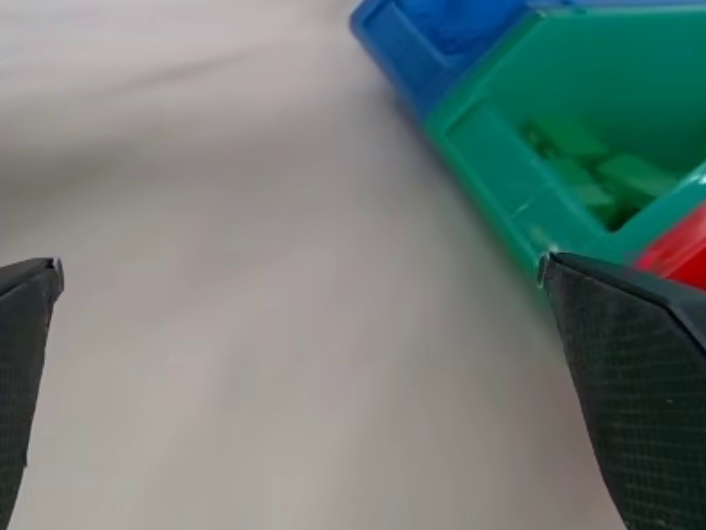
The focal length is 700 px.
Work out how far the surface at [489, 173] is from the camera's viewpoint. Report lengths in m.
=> 0.278 m
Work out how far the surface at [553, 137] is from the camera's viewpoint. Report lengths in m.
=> 0.296 m
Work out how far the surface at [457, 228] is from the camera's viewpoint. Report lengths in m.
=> 0.293 m
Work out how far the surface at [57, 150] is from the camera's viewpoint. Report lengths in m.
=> 0.319 m
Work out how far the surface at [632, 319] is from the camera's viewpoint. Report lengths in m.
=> 0.085 m
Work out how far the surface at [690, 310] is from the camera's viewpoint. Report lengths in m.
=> 0.079 m
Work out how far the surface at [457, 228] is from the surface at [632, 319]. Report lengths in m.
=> 0.210 m
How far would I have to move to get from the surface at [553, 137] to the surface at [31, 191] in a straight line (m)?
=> 0.224 m
